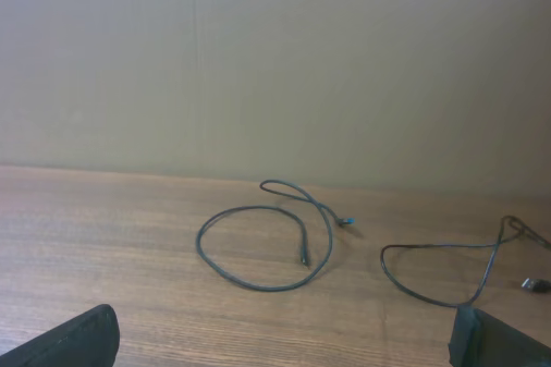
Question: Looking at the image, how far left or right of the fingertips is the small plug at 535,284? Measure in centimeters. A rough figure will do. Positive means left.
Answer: -27

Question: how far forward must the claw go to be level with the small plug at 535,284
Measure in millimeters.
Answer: 245

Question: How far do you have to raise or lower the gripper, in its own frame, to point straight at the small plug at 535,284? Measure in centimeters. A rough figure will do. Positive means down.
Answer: 18

